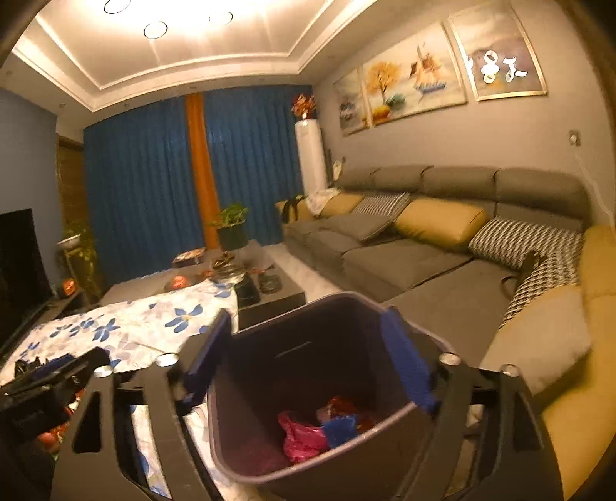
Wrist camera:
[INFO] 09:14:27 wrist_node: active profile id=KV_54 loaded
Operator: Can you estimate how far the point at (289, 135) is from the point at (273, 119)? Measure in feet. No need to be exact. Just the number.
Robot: 1
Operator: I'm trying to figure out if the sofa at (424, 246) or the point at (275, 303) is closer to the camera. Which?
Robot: point at (275, 303)
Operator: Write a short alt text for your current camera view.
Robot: A robot's gripper fingers reach over a dark bin with a few colourful scraps inside, in a living room with a long sofa.
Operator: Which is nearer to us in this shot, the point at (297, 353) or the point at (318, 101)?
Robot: point at (297, 353)
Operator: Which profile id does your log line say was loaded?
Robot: The log line says profile id KV_54 was loaded.
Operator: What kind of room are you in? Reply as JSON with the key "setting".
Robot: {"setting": "living room"}
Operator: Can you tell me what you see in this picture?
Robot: I see a dark open bin holding a few crumpled items between my gripper fingers, with a flowered cloth on the left, a grey and yellow sofa on the right, and blue and orange curtains at the back.
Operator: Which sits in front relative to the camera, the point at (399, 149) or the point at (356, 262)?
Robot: point at (356, 262)
